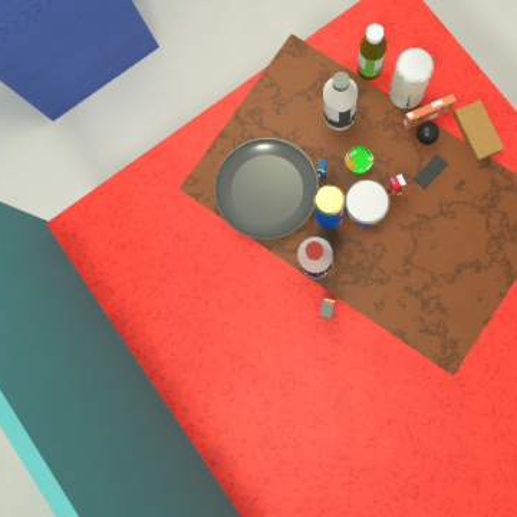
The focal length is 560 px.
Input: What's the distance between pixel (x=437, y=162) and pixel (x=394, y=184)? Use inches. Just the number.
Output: 5
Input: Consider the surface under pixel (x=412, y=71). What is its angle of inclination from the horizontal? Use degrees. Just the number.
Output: 1
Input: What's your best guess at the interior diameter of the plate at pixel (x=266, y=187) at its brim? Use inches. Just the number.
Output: 8
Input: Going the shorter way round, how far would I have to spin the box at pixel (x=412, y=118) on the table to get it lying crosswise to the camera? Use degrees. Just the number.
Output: 23
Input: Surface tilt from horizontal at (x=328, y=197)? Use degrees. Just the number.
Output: 0
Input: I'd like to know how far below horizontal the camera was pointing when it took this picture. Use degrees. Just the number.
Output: 79
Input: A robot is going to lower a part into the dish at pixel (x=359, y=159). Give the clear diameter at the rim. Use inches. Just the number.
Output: 2
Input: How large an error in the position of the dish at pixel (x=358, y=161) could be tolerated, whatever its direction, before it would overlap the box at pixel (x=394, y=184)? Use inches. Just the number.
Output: 2
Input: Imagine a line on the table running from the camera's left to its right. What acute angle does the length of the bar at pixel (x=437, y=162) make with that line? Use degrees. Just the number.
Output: 46
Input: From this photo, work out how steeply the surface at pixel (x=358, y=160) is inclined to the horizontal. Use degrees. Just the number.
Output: 1
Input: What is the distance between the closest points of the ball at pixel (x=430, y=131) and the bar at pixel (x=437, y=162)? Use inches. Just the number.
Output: 1
